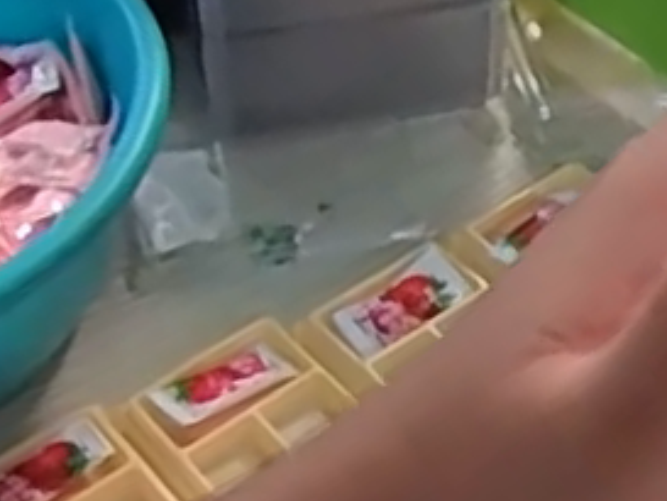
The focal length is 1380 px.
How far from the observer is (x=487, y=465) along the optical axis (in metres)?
0.195

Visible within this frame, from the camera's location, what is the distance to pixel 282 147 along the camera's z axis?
25.03 inches

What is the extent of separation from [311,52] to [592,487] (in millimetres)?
443

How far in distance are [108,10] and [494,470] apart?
0.401 meters

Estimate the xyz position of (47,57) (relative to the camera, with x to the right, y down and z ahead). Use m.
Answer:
(-0.119, -0.080, 0.568)

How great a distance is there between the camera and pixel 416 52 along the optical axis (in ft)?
2.016

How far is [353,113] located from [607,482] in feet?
1.507

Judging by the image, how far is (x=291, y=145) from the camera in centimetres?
63.4

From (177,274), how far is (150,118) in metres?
0.114

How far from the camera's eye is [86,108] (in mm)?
565

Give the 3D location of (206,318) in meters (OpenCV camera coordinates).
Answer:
(-0.053, 0.028, 0.569)

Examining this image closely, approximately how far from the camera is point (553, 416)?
0.185 m

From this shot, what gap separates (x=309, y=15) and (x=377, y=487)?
1.342 ft

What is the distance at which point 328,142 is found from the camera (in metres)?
0.636

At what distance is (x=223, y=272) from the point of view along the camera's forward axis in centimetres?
58.5

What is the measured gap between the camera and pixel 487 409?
197mm

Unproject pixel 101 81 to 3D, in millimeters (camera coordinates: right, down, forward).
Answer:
(-95, -69, 559)

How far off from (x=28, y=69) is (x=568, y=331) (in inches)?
16.81
